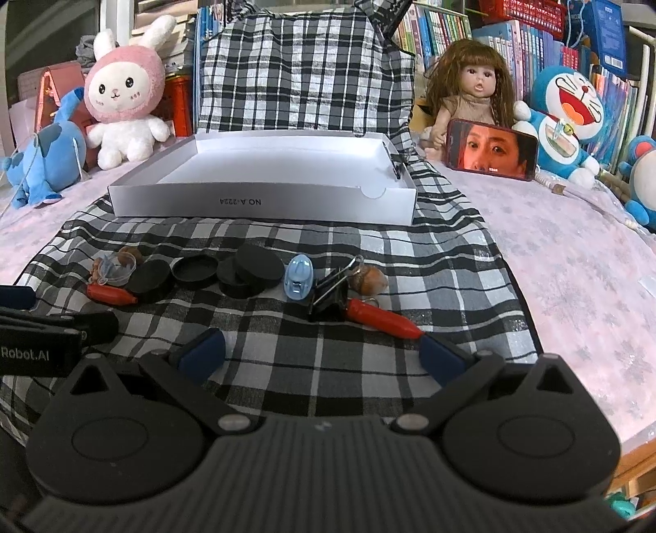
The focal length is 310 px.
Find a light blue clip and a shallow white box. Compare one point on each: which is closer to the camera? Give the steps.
Light blue clip: at (299, 272), depth ≈ 19.1 cm
Shallow white box: at (294, 174), depth ≈ 34.9 cm
Depths: 19.1 < 34.9
Closer to the camera: light blue clip
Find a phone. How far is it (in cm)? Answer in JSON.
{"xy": [477, 146], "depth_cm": 40.4}
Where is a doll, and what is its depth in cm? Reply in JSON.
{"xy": [470, 82], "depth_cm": 40.1}
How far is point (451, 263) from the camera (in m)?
0.205
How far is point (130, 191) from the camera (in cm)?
25.2
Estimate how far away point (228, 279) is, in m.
0.182
